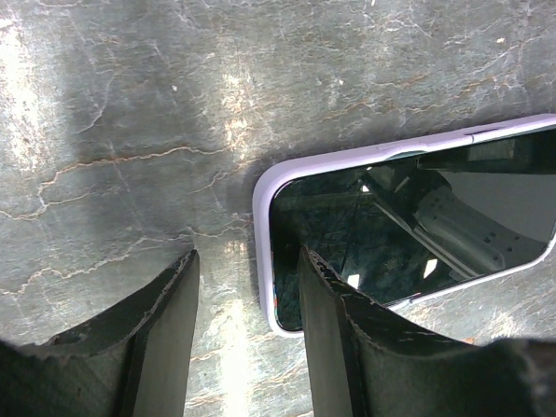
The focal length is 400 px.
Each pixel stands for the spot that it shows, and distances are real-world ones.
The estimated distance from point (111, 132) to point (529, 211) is 18.4 centimeters.
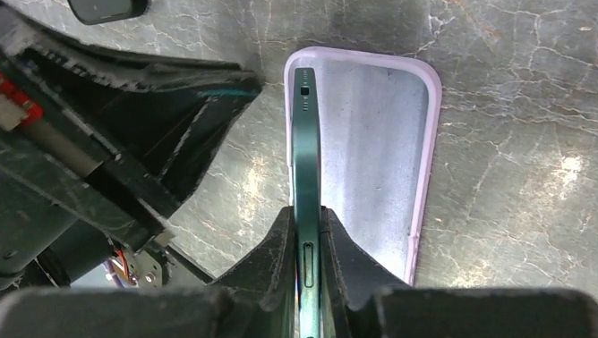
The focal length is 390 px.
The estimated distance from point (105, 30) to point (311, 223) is 25.3 centimeters.
